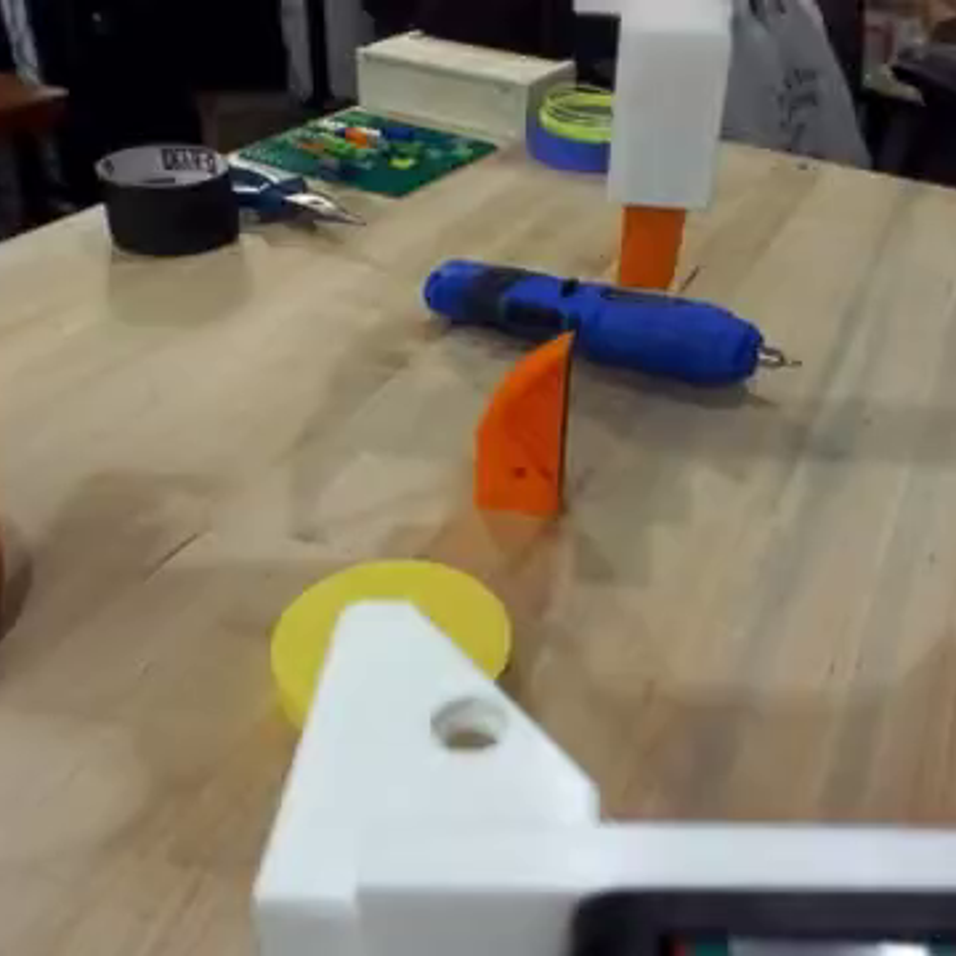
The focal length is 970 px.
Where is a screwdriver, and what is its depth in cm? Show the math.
Pixel: (667, 335)
Opposite edges: (426, 282), (789, 363)
Apparent size = sqrt((789 - 426)**2 + (363 - 282)**2) = 372 px
True size ~ 22.9 cm
Distance from the camera = focal length * true size / apparent size = 970 * 22.9 / 372 = 59.7 cm
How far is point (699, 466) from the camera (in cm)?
50.3
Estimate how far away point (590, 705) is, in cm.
36.7
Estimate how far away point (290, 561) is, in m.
0.416
